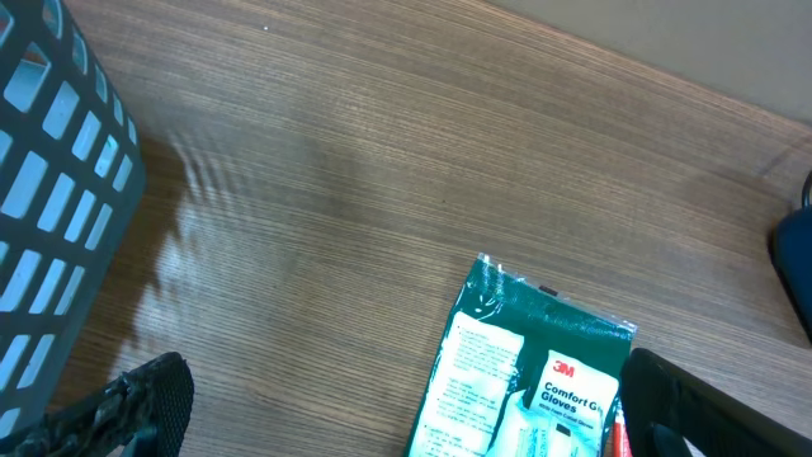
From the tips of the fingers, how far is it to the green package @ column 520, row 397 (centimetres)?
21.8 cm
